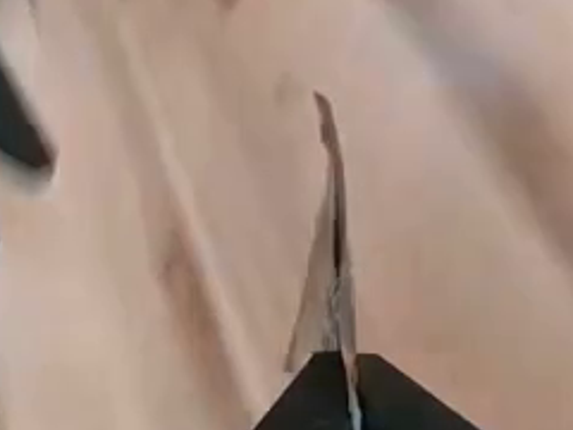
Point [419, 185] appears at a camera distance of 7.5 in.
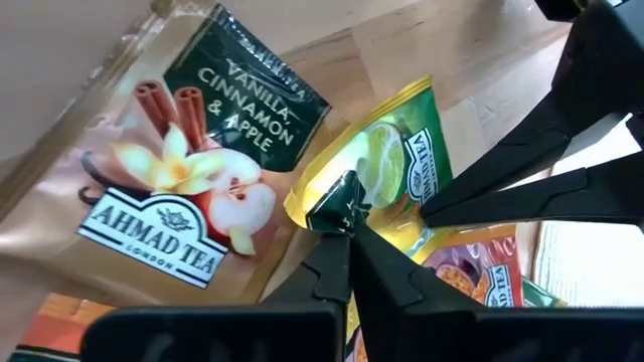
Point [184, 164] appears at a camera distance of 3.3 in.
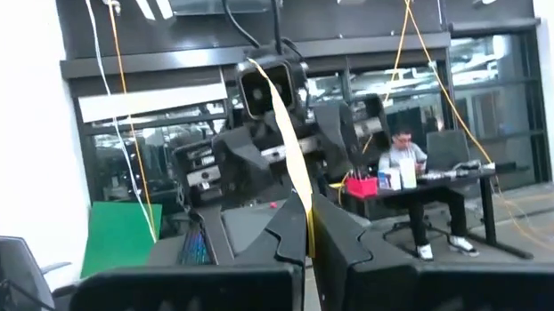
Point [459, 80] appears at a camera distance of 163.5 in.
